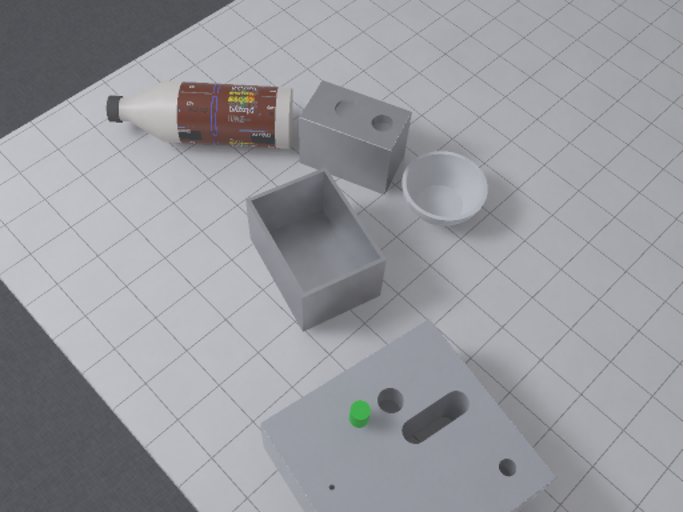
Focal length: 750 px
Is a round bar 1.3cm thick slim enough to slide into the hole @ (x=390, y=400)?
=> Yes.
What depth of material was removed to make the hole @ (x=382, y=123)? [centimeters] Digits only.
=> 1.2
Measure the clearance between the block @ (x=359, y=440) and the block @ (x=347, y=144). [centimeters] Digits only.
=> 19.2
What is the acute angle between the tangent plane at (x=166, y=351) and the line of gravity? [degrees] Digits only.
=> 90
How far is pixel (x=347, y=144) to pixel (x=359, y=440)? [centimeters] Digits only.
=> 32.6
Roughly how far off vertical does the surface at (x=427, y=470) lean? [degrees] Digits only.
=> 90
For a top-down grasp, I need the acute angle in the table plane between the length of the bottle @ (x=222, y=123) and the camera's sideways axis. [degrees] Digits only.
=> 2
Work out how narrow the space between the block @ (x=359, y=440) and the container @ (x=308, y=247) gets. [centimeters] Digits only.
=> 7.1
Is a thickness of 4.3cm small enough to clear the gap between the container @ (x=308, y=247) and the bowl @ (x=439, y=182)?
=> Yes.
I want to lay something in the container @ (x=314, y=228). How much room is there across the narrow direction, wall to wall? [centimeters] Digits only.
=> 8.3
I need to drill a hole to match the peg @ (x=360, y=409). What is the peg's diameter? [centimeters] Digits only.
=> 1.7
